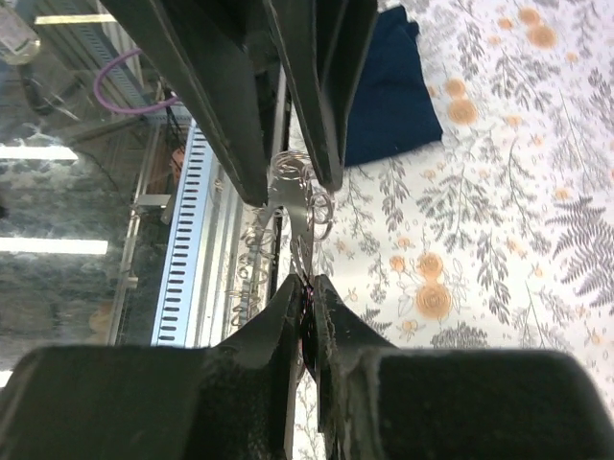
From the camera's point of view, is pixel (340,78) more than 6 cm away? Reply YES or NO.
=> YES
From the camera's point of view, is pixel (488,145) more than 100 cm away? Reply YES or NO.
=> NO
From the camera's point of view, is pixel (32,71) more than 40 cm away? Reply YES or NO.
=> YES
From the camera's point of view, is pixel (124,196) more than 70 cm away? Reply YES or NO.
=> NO
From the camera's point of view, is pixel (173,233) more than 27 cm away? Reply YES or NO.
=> YES
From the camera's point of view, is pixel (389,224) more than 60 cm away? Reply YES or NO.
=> NO
